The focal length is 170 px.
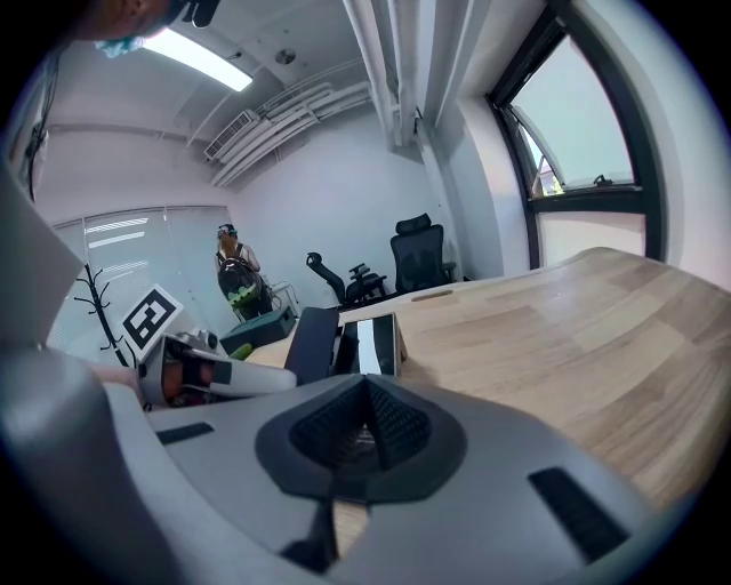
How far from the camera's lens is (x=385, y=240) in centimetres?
214.2

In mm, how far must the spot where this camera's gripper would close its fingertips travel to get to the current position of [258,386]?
81

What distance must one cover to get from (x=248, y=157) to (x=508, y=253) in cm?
316.8

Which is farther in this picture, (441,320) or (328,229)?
(328,229)

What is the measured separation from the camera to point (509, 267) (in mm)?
1024

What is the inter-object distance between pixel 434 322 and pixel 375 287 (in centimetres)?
156.6

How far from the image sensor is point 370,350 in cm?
18.0

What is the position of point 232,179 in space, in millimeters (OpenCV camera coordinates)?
(-2083, -1730, 2038)

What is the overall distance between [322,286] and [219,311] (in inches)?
59.33

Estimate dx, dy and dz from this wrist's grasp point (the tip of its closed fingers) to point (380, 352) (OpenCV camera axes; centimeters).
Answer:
(2.4, 1.2, 6.7)

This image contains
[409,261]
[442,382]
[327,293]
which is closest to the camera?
[442,382]

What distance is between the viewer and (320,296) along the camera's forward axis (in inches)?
101.55

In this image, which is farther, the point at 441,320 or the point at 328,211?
the point at 328,211

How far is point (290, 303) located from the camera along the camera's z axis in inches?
87.74

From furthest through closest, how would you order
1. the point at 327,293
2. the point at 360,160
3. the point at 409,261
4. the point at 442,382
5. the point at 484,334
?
1. the point at 327,293
2. the point at 360,160
3. the point at 409,261
4. the point at 484,334
5. the point at 442,382

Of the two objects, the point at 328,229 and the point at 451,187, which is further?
the point at 328,229

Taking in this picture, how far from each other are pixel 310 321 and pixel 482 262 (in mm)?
1699

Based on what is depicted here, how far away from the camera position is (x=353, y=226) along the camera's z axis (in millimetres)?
2165

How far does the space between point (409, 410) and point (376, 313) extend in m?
0.393

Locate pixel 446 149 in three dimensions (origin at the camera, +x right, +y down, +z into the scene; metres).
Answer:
(0.801, -1.395, 1.334)

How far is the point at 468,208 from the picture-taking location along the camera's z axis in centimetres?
137.4

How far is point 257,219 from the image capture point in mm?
2389

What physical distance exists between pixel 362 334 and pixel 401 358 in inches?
3.75

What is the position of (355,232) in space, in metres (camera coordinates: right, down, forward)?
(-0.121, -0.751, 2.184)

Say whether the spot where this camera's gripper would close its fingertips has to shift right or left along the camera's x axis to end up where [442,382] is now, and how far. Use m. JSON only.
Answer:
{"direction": "right", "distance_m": 0.106}

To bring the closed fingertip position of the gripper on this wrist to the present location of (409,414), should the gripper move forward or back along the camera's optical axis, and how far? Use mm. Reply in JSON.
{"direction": "back", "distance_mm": 36}

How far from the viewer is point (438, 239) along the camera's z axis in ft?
4.414
